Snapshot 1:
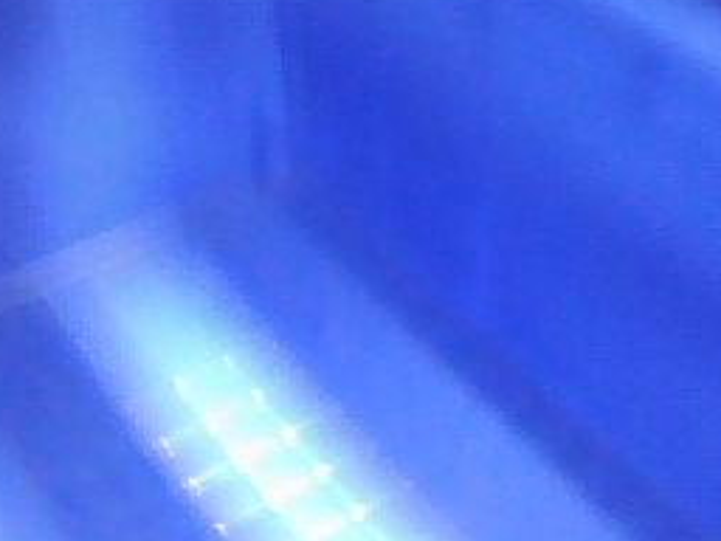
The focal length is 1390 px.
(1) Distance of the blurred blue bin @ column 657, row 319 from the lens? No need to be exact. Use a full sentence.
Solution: The scene depth at the blurred blue bin @ column 657, row 319 is 432 mm.
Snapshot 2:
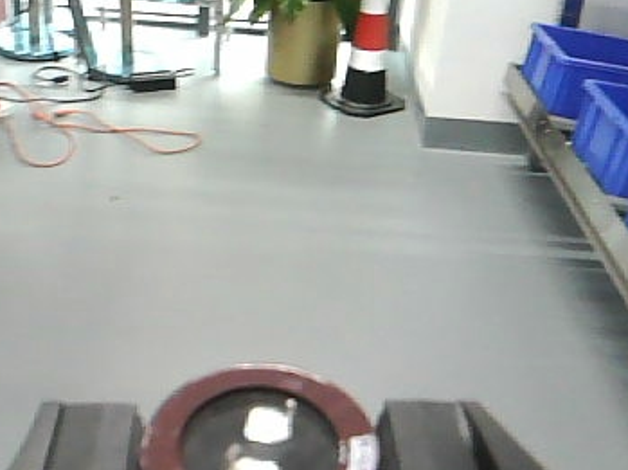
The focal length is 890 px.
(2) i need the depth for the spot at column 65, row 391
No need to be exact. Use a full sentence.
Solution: The spot at column 65, row 391 has a depth from the camera of 1787 mm.
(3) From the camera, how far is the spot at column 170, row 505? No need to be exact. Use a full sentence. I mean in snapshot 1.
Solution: Seen from the camera, the spot at column 170, row 505 lies at a depth of 472 mm.
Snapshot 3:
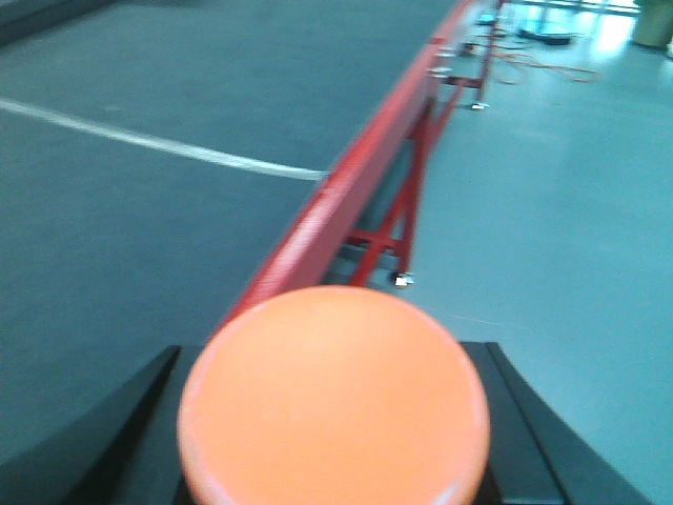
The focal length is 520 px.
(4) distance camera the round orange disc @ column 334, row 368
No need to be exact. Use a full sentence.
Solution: The distance from the camera to the round orange disc @ column 334, row 368 comes out to 89 mm.
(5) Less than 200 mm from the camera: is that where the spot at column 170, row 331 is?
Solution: nope
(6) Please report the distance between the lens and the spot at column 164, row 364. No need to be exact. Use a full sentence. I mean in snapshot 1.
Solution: From the lens, the spot at column 164, row 364 is about 523 mm away.
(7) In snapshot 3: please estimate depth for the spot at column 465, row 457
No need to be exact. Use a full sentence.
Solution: The spot at column 465, row 457 appears at a camera distance of 76 mm.
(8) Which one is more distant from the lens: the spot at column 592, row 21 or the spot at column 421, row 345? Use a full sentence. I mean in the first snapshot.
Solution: For the spot at column 592, row 21 versus the spot at column 421, row 345, the deeper object is the spot at column 421, row 345.
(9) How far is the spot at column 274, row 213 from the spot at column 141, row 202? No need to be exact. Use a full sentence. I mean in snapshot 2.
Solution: A straight line from the spot at column 274, row 213 to the spot at column 141, row 202 would be 399 mm long.
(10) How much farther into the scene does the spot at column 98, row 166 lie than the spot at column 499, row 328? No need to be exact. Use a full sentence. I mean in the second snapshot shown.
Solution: The spot at column 98, row 166 sits deeper in the scene than the spot at column 499, row 328, by 650 mm.
